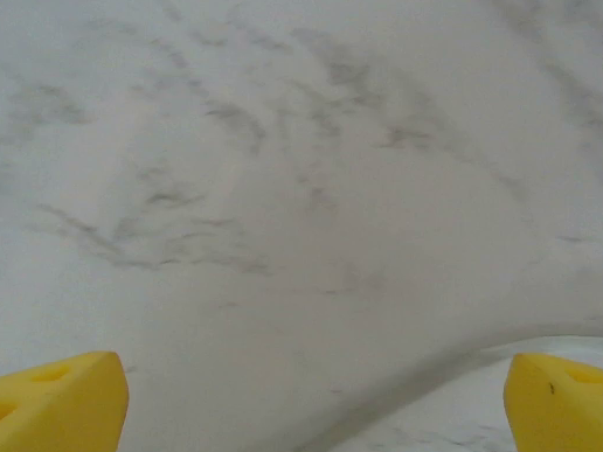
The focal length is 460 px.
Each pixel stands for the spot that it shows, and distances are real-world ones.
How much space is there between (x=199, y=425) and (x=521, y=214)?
0.563ft

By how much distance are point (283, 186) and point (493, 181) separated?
0.343 ft

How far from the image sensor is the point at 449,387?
188 millimetres

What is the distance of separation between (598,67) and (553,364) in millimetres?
243

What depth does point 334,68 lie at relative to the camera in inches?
7.98

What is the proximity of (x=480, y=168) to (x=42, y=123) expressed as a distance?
0.185m

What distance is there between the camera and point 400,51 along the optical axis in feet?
0.707

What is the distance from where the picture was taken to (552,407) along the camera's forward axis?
7.7 cm

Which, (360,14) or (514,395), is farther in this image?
(360,14)

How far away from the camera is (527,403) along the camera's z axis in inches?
3.36

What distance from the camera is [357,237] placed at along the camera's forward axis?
0.190m

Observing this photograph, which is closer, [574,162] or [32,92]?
[32,92]

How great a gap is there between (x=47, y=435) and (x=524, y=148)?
0.229 m

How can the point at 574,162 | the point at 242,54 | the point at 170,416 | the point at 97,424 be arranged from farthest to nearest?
the point at 574,162, the point at 242,54, the point at 170,416, the point at 97,424

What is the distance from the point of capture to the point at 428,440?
18.1 centimetres

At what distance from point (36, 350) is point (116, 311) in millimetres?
26

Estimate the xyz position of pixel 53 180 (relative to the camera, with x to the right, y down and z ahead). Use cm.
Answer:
(-8.6, -1.6, 15.9)

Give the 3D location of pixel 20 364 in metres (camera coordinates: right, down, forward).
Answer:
(-0.089, 0.044, 0.145)

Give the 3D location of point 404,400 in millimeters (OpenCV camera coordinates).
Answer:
(42, 70, 182)

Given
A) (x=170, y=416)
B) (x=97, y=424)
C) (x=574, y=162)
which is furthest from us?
(x=574, y=162)

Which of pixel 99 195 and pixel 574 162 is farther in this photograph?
pixel 574 162

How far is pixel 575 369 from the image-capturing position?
0.265ft

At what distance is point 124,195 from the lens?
6.51 inches
